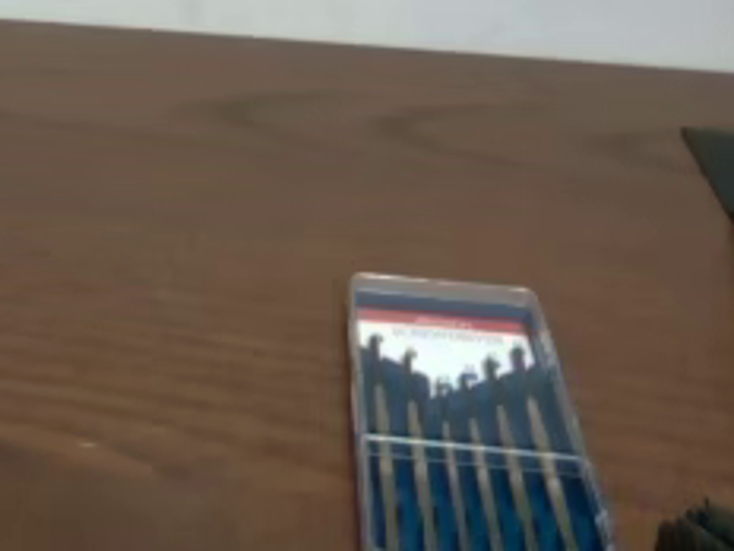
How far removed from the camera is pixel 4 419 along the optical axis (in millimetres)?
330

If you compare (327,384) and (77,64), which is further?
(77,64)

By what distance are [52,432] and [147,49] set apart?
1.028 ft

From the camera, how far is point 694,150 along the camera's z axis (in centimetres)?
54.5

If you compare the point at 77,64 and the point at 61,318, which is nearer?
the point at 61,318

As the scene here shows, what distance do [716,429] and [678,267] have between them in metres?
0.097

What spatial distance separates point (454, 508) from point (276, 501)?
5.2 cm

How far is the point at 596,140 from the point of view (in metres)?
0.546

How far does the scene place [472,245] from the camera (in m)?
0.452

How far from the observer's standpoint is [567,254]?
0.457 metres

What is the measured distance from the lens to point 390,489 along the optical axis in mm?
318

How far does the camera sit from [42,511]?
11.93 inches

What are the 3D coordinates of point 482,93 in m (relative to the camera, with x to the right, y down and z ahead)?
(0.060, -0.100, 0.578)

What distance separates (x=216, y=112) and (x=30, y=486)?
26.2 centimetres

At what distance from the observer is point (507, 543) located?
1.015 feet

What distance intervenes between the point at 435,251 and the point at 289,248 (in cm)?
6.1

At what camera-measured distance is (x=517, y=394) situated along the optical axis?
365 millimetres

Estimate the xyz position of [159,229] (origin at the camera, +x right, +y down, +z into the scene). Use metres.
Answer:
(-0.089, -0.019, 0.433)

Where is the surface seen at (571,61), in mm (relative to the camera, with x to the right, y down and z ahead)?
(114, -125, 621)

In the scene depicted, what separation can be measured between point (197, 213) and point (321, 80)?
0.154 meters
